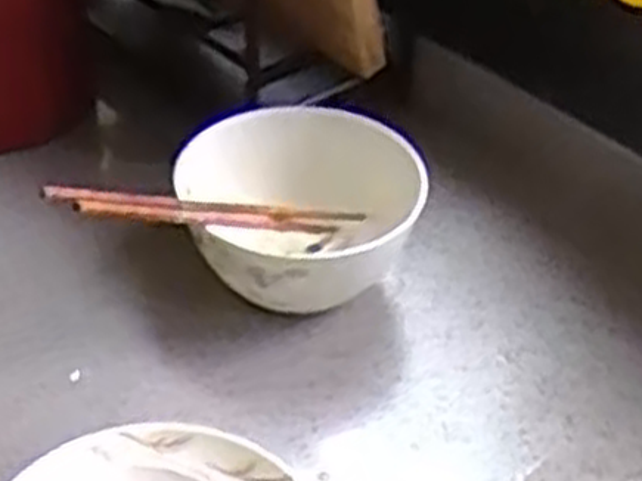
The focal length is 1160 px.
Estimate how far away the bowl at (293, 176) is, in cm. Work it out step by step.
Endpoints: (172, 188), (428, 188)
True span ≈ 16.5 cm
Span in pixels = 428 - 172 = 256 px
Depth = focal length × true span / span in pixels = 1160 × 16.5 / 256 = 74.8 cm
